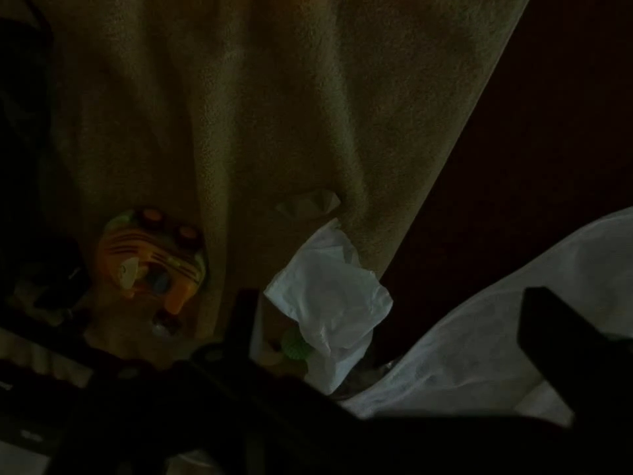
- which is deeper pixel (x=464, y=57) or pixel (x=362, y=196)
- Pixel (x=362, y=196) lies farther out.
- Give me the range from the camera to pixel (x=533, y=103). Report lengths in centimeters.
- That's 43.4 centimetres.
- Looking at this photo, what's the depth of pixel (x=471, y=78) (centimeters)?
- 42.7 centimetres.
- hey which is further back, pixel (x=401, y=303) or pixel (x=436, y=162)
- Pixel (x=401, y=303) is the more distant one.
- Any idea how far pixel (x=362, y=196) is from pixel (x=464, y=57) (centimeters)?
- Looks like 15.5 centimetres.
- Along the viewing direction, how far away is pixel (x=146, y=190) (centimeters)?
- 51.0 centimetres, roughly.
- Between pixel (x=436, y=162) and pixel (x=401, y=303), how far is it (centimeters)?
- I get 17.8 centimetres.
